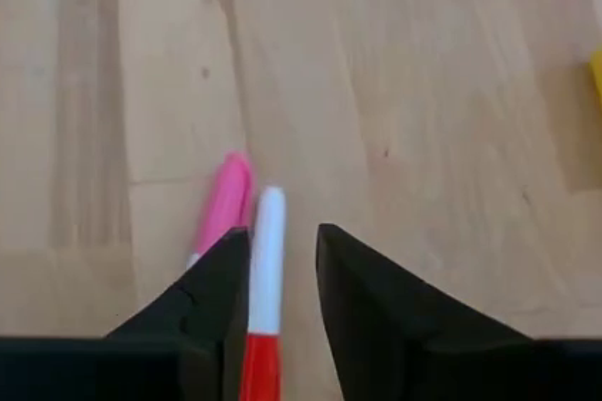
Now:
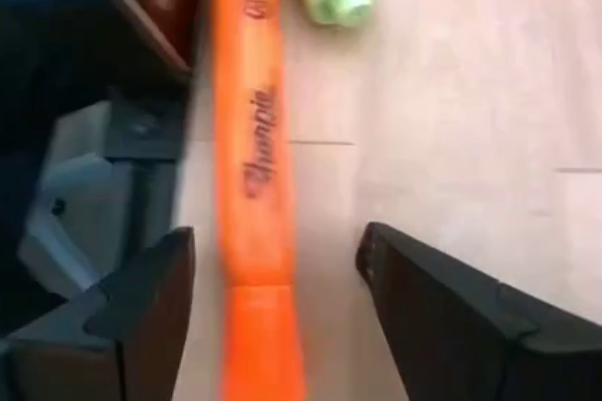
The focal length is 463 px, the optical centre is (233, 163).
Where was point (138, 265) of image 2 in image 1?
on the gripper
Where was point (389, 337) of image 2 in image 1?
on the gripper
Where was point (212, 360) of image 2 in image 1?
out of view
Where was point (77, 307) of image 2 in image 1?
on the gripper
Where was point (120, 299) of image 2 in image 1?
on the gripper
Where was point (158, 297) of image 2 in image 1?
on the gripper
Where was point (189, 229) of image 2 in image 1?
on the gripper
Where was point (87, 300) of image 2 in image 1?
on the gripper
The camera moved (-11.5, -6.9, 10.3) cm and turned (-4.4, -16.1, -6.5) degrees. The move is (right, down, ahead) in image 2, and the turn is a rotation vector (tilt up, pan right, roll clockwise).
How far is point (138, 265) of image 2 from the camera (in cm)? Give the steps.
In image 1: it moves with the camera, so can't triangulate
Depth ≈ 8.0 cm
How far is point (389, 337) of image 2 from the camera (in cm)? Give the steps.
In image 1: it moves with the camera, so can't triangulate
Depth ≈ 9.3 cm
